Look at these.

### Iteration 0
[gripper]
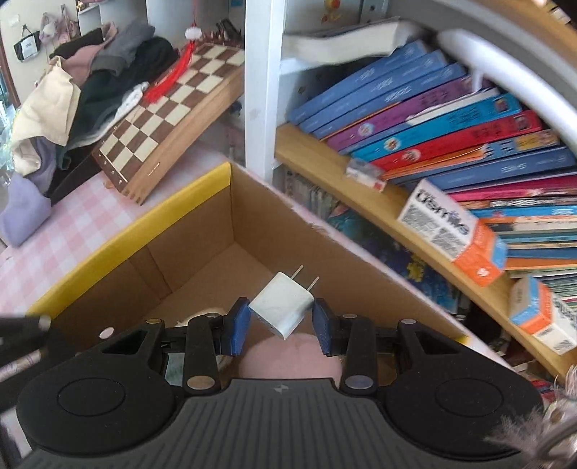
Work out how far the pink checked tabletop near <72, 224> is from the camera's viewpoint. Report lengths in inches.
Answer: 12.4 inches.
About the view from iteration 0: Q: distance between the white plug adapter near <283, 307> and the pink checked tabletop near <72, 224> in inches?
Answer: 14.3 inches.
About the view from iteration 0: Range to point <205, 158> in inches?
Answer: 16.0 inches.

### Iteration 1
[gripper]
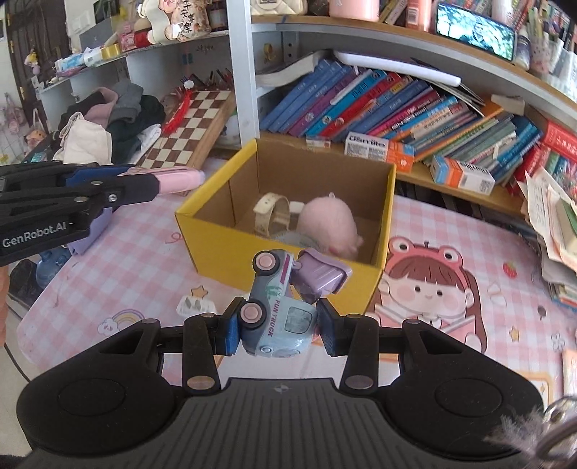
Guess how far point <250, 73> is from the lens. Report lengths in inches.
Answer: 17.8 inches.
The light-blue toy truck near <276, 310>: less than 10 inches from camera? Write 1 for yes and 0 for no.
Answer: 1
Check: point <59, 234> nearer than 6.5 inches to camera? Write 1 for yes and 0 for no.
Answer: 1
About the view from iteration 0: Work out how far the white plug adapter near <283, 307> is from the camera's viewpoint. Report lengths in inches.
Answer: 5.3 inches.
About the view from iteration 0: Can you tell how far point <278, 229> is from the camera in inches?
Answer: 9.1 inches.

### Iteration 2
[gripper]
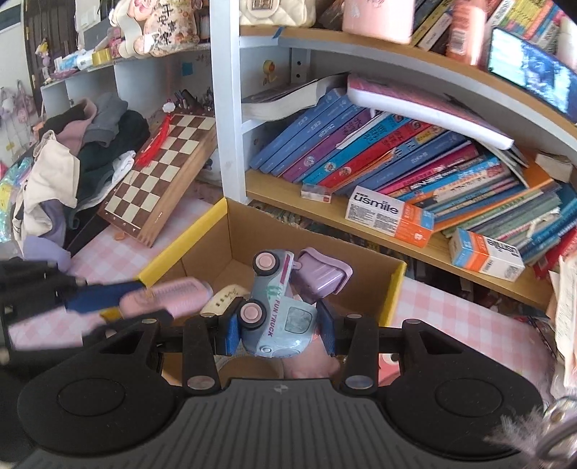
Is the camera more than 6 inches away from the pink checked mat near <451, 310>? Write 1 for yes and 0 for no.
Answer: 1
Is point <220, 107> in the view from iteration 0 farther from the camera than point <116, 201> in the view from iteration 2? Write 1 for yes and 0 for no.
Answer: 0

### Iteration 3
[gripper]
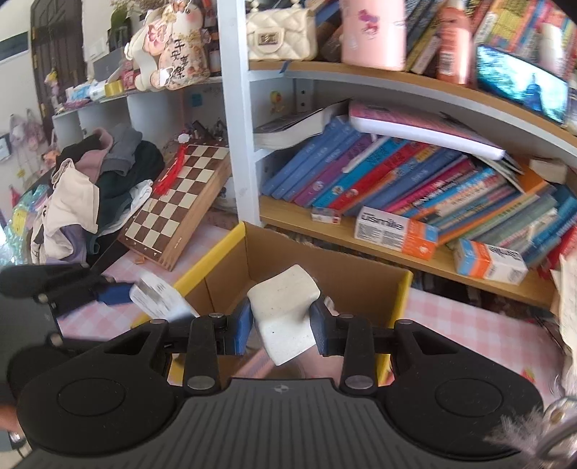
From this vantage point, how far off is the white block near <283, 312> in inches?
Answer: 5.2 inches.
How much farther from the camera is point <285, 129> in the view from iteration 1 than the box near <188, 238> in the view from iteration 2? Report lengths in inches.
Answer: 12.2 inches.
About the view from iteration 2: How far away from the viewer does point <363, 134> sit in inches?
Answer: 15.4 inches.
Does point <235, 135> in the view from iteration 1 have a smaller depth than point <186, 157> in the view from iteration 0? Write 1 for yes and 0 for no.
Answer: 0
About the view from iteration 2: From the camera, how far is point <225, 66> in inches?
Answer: 13.0 inches.
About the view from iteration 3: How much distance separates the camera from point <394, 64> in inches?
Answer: 10.4 inches.
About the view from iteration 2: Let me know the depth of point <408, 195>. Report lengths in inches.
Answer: 16.4 inches.
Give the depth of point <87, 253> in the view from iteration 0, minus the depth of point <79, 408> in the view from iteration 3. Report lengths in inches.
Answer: 10.0 inches.
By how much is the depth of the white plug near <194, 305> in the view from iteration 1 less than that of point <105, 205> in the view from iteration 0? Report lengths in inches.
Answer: 1.8 inches.
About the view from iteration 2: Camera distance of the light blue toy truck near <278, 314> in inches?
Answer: 4.6 inches.
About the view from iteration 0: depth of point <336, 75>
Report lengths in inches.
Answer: 14.0 inches.
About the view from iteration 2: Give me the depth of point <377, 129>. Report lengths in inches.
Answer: 14.9 inches.
